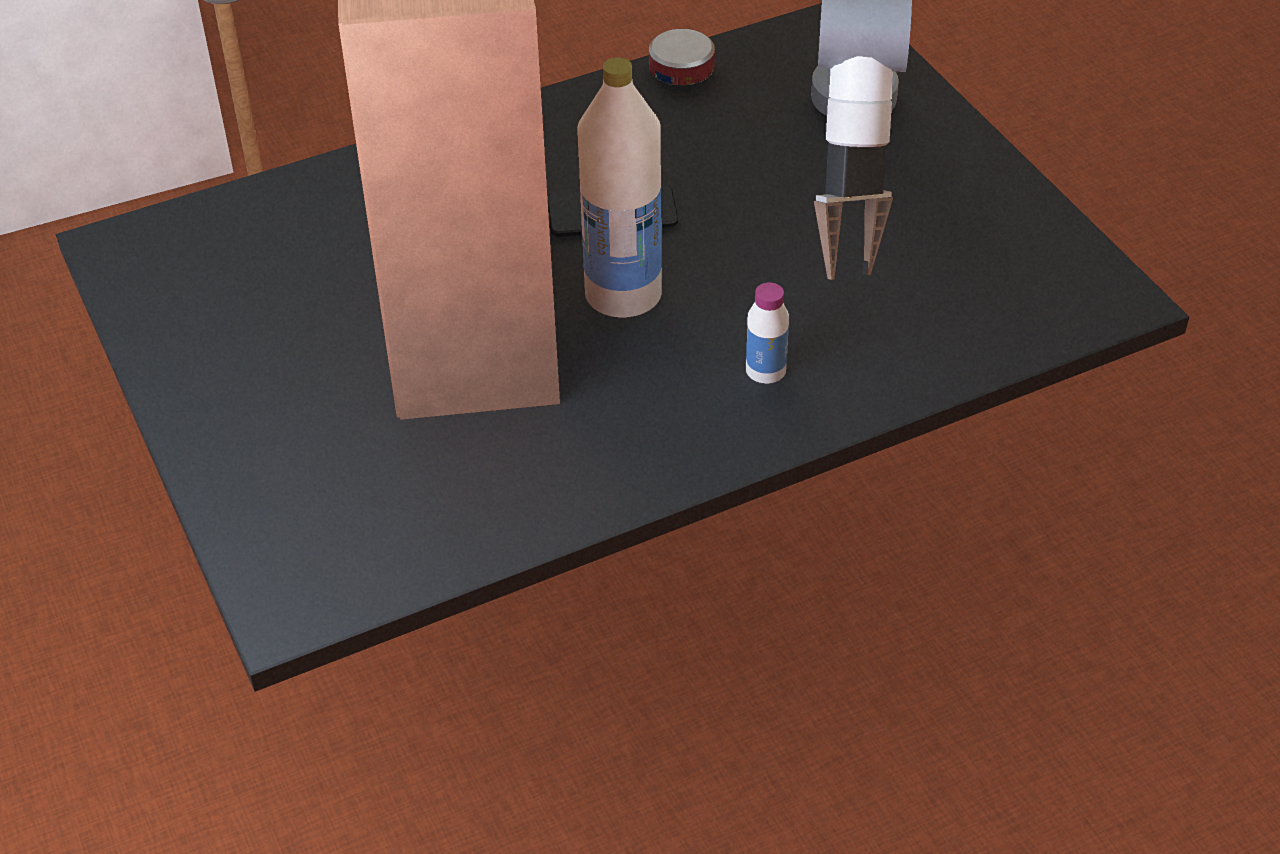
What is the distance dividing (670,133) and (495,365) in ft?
1.714

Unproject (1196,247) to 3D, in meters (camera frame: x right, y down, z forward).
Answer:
(0.984, -0.317, 3.439)

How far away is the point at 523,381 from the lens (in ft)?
6.793

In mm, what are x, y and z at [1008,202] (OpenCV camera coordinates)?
(441, -269, 2327)

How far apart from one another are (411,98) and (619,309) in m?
0.469

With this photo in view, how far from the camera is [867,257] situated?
2057 mm

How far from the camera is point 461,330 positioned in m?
2.007

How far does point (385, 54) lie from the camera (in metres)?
1.755

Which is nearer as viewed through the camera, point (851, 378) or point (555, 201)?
point (851, 378)

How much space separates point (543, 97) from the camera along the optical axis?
8.156 feet

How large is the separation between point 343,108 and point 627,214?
5.913ft

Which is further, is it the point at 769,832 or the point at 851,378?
the point at 769,832

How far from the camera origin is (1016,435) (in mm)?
3126

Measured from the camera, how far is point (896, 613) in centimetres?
287.6

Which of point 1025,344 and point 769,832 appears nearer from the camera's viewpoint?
point 1025,344

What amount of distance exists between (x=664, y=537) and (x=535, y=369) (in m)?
0.966

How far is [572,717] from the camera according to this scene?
2.754 m

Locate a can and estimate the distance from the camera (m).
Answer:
[681, 57], 2.483 m
